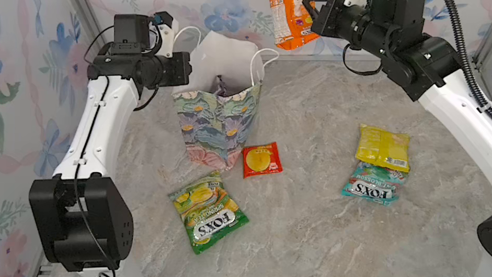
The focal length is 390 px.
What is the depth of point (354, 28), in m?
0.602
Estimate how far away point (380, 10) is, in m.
0.540
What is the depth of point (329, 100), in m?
1.122
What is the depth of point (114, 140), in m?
0.527
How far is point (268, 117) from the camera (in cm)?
109.7
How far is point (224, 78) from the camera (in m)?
1.037
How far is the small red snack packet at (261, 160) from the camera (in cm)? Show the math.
Actual span ≈ 10.0 cm
Edges: (242, 163), (280, 157)
Span in pixels = √((280 - 242)² + (163 - 157)²) = 38 px
Distance from the camera = focal length × actual span / span in pixels = 390 × 10.0 / 38 = 102.6 cm
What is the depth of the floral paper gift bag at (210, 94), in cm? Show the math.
Actual span ≈ 30.6 cm
Edges: (188, 153), (232, 34)
Span in pixels = √((232 - 188)² + (153 - 34)²) = 127 px
Distance from the camera = focal length × actual span / span in pixels = 390 × 30.6 / 127 = 94.0 cm
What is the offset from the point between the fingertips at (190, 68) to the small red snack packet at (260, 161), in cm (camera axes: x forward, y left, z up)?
11.6, -15.3, -22.5
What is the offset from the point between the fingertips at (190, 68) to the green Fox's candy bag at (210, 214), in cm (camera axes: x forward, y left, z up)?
1.0, -4.4, -33.0
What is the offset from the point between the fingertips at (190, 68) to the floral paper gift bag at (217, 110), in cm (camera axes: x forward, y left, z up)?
-4.5, -6.8, -9.3
